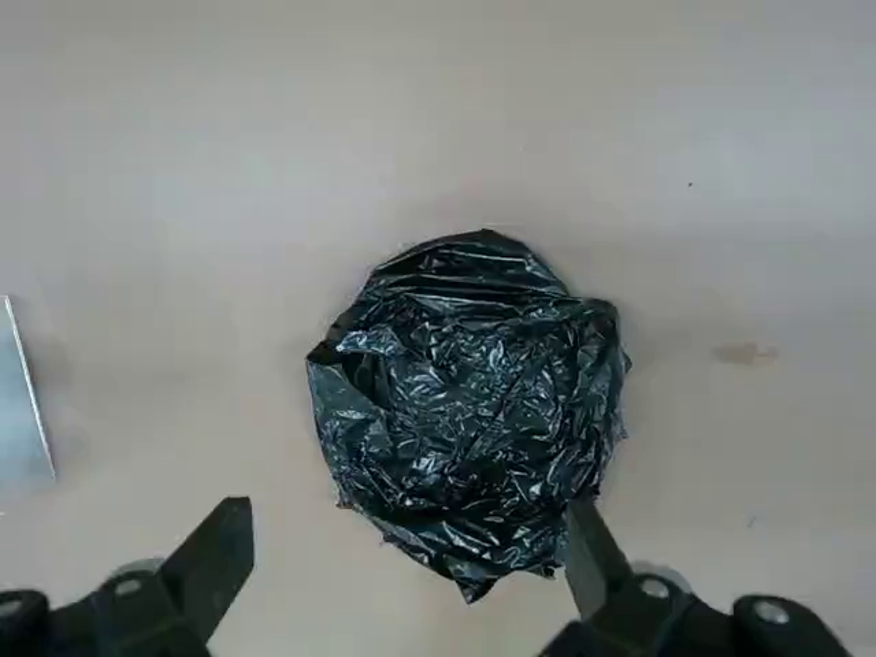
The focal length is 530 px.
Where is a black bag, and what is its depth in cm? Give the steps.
Location: (467, 382)
Edges: (348, 310), (594, 493)
Apparent span = √((594 - 348)² + (493 - 310)²) = 307 px
True span ≈ 32.5 cm
Distance from the camera = focal length · true span / apparent span = 530 · 32.5 / 307 = 56.1 cm
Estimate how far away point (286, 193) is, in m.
0.554
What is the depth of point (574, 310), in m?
0.540
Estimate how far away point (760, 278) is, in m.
0.558
